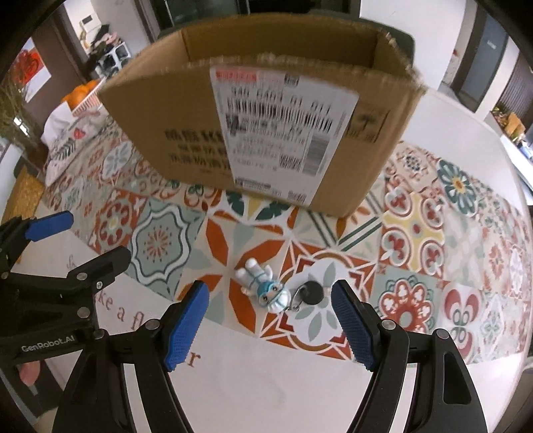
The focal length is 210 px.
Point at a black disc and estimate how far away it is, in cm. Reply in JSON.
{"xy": [311, 293], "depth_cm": 17.3}
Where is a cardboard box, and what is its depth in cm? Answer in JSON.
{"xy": [293, 75], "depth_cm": 7.6}
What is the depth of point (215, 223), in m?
0.209
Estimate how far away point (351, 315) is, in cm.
8.6
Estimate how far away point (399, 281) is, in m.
0.171
